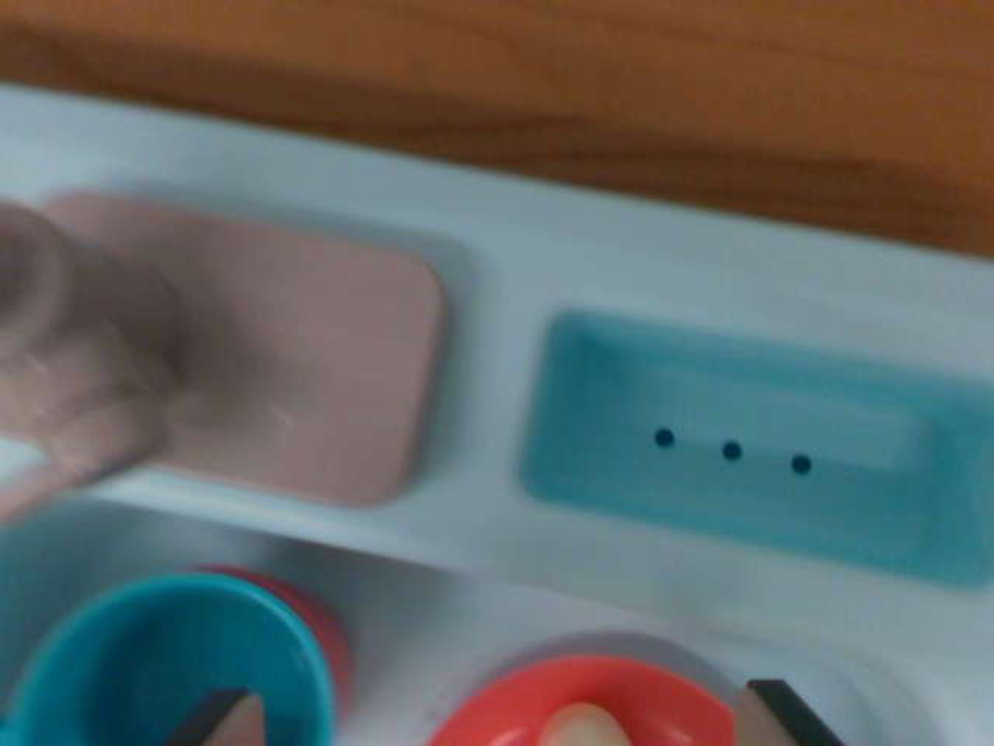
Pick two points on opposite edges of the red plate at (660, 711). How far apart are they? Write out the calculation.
Physical span: about 6.0 cm
Opposite edges: (469, 700), (719, 700)
Span in pixels = 719 - 469 = 250 px
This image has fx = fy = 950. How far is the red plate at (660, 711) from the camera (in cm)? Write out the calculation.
Depth = focal length * physical span / span in pixels = 950 * 6.0 / 250 = 22.8 cm
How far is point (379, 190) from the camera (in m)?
0.195
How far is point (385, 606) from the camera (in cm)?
24.7
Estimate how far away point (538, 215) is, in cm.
19.4
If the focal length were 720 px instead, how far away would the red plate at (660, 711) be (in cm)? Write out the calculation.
Depth = focal length * physical span / span in pixels = 720 * 6.0 / 250 = 17.3 cm
